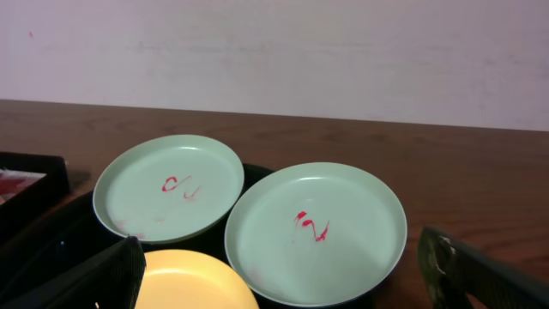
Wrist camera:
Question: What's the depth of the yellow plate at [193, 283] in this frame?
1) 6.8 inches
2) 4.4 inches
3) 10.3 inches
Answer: 3

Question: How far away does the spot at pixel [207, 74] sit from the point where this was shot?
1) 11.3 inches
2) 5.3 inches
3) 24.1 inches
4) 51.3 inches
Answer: 3

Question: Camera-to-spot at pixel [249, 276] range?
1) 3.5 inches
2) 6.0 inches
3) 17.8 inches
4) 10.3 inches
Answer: 4

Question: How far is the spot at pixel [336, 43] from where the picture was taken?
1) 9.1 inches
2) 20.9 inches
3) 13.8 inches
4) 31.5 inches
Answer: 2

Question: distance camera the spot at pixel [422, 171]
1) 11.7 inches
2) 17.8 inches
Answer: 2

